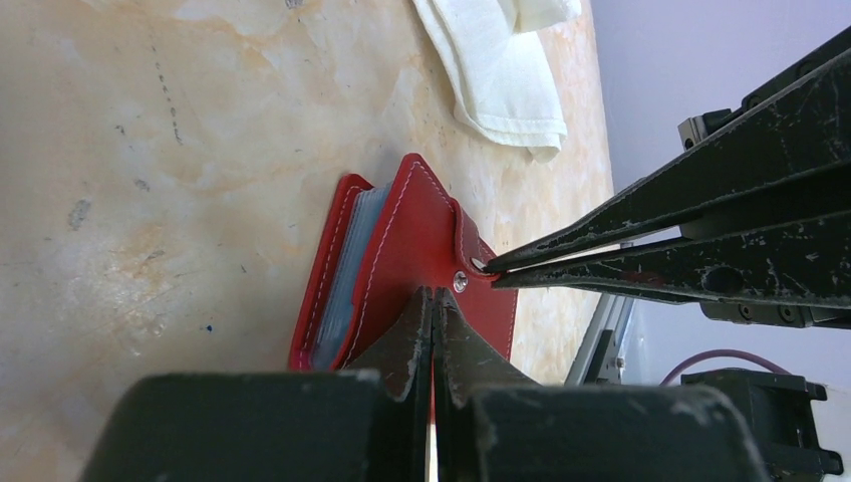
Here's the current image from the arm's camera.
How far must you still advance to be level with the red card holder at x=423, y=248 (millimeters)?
12 mm.

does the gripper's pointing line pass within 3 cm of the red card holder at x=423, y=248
Yep

